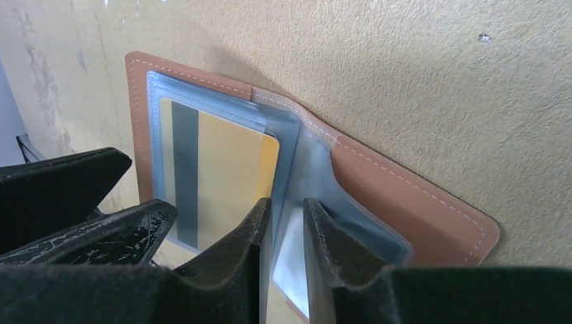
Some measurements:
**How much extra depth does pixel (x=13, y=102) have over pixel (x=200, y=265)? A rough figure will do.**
Around 508 mm.

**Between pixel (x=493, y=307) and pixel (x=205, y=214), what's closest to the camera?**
Pixel (x=493, y=307).

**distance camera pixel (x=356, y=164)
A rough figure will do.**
Around 128 mm.

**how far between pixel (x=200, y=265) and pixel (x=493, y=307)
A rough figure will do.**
Around 61 mm.

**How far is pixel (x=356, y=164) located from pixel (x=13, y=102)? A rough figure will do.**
Around 666 mm.

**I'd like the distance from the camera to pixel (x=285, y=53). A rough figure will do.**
Around 136 mm.

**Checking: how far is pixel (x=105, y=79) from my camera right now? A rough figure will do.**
Around 269 mm.

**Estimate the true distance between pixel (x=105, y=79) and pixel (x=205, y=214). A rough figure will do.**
Around 162 mm.

